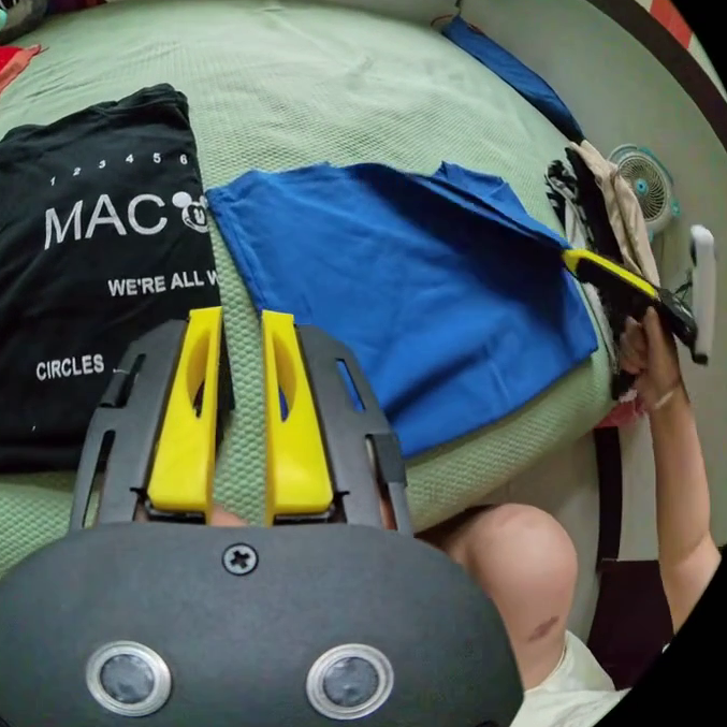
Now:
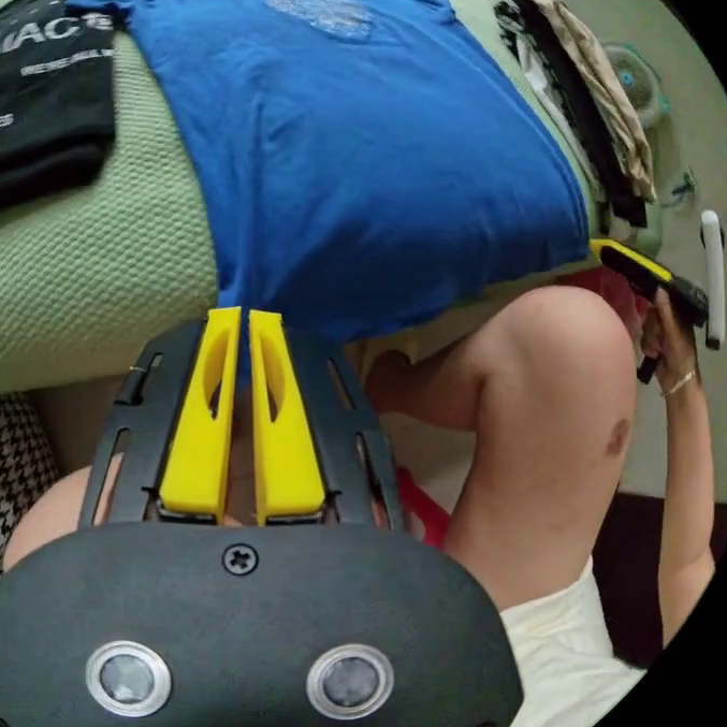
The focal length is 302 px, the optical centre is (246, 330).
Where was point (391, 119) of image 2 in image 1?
[476, 383]
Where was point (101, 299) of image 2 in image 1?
hidden
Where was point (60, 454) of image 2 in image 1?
hidden
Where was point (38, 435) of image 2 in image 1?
hidden
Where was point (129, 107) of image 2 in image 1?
[240, 364]
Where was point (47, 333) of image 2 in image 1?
hidden
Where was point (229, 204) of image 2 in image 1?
hidden
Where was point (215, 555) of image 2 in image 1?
on the gripper
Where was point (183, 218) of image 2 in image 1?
hidden
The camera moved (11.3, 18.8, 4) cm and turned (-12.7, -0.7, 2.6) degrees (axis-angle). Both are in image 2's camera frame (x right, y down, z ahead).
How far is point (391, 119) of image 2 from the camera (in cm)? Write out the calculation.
Same point in image 1: (476, 383)
Lens distortion: too large to triangulate
Estimated depth: about 22.9 cm
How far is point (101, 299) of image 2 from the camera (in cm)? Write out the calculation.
Same point in image 1: hidden, so can't triangulate
Estimated depth: about 23.2 cm
